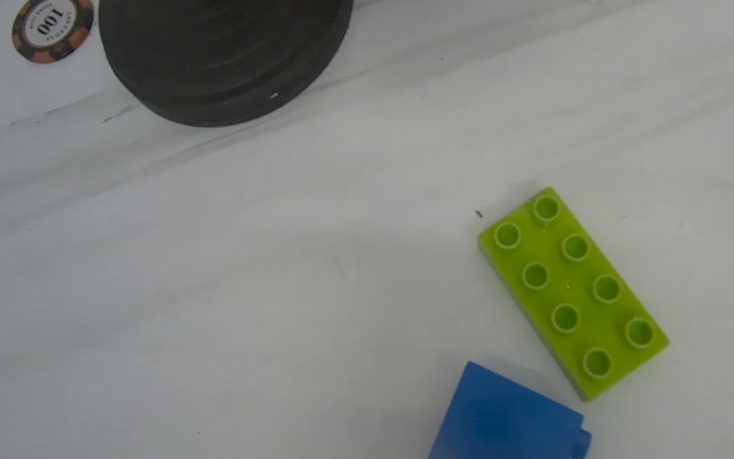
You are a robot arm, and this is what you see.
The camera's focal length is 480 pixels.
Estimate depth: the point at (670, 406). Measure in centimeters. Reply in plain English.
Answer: The camera is separated from the point at (670, 406) by 13.7 centimeters.
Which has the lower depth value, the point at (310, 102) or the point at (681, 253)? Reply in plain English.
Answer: Of the two, the point at (310, 102) and the point at (681, 253), the one nearest the camera is the point at (681, 253).
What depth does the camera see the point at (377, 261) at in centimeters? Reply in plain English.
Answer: From the viewpoint of this photo, the point at (377, 261) is 18.1 centimeters away.
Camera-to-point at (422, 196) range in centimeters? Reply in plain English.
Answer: The point at (422, 196) has a depth from the camera of 18.6 centimeters.
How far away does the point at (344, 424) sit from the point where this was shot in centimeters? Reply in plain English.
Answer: From where the picture was taken, the point at (344, 424) is about 16.3 centimeters away.
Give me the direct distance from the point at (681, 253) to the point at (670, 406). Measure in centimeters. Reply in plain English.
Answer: As the crow flies, the point at (681, 253) to the point at (670, 406) is 4.9 centimeters.
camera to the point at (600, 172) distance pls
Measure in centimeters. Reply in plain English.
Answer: The point at (600, 172) appears at a camera distance of 17.2 centimeters.
